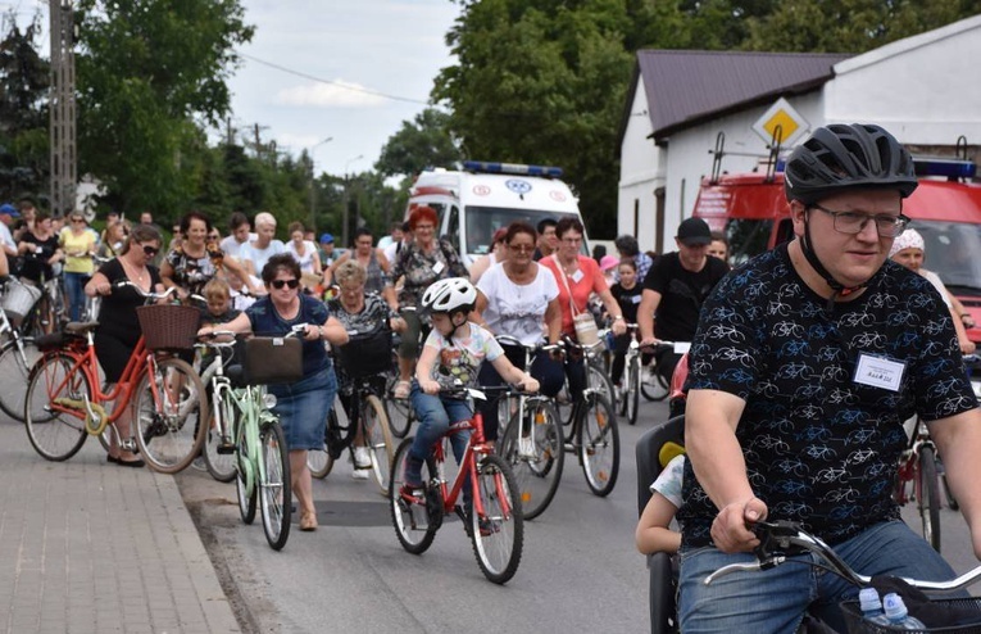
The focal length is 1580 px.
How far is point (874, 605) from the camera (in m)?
2.957
